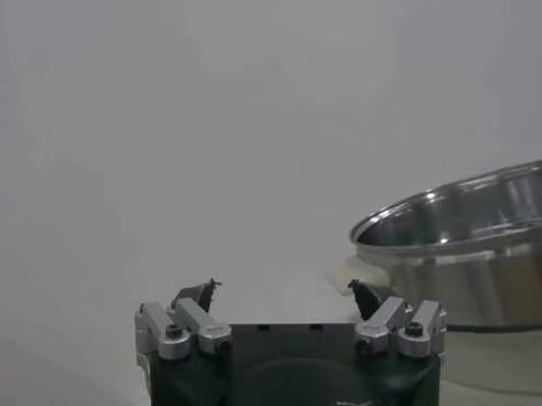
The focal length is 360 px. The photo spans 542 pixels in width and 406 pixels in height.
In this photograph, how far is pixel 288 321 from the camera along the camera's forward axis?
71.0 cm

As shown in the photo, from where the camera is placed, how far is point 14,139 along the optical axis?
0.63m

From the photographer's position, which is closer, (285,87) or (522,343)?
(522,343)

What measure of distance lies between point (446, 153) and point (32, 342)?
0.88 m

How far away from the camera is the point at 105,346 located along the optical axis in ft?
2.23

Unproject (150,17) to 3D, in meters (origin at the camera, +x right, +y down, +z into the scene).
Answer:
(-0.211, -0.325, 0.629)

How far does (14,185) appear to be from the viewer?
0.64m

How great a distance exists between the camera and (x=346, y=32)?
2.206 feet

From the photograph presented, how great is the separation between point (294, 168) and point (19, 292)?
0.56 m

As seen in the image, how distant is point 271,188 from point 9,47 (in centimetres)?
51.5

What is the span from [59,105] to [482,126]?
2.667ft

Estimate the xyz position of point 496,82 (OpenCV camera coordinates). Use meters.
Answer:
(0.459, -0.246, 0.744)

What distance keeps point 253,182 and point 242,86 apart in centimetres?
17.5

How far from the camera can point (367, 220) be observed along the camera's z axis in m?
0.47

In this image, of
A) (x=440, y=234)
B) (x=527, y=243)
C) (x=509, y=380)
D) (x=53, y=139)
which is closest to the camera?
(x=527, y=243)

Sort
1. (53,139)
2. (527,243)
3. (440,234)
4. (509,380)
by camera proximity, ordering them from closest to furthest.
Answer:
(527,243) < (509,380) < (440,234) < (53,139)

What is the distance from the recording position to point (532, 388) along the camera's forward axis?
0.919ft

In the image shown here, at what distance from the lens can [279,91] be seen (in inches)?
26.35

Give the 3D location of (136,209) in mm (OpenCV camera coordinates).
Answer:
(-248, 11, 662)

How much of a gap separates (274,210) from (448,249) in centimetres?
43.2

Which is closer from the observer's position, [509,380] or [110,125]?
[509,380]

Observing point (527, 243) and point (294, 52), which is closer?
point (527, 243)

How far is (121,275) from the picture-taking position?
670 millimetres
